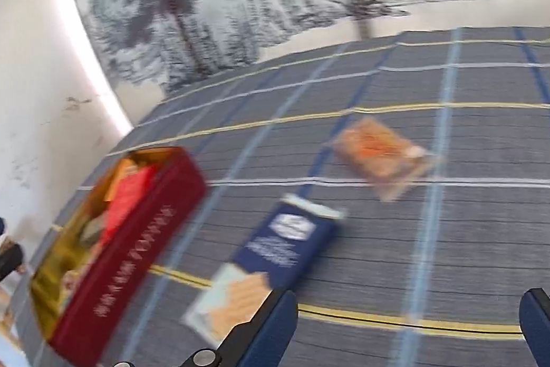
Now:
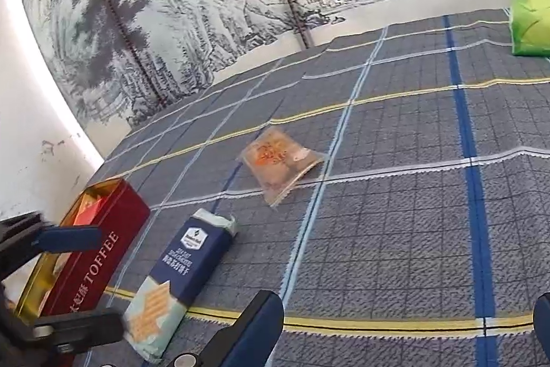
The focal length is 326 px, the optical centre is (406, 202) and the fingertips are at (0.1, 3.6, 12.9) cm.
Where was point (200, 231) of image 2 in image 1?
[302, 219]
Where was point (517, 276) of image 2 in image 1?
out of view
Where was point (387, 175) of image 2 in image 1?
[506, 185]
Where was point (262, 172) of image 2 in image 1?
[367, 164]
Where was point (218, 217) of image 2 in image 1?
[318, 206]
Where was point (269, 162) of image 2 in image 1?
[375, 154]
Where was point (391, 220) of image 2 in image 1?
[519, 230]
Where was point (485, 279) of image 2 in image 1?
out of view
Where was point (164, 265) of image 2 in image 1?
[249, 253]
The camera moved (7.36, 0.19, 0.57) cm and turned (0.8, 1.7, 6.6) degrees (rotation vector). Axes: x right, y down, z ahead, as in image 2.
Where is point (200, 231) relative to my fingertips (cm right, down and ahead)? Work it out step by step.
In image 1: (302, 219)
Lens distortion: too large to triangulate
Depth ≈ 19.7 cm
Right of the camera ≈ -14.6 cm
Down from the camera ≈ 2.0 cm
From the fingertips = (right, down, depth) - fingertips = (-14.6, 2.0, 19.7) - (0.1, 3.6, 12.9) = (-14.7, -1.6, 6.8) cm
Between the fingers? no
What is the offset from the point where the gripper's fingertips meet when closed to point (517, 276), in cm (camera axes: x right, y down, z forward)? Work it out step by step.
In image 1: out of view, so can't triangulate
Depth ≈ 14.2 cm
Right of the camera ≈ 5.1 cm
Down from the camera ≈ 3.4 cm
From the fingertips = (right, down, depth) - fingertips = (5.1, 3.4, 14.2) - (0.1, 3.6, 12.9) = (5.0, -0.2, 1.3) cm
Between the fingers? no
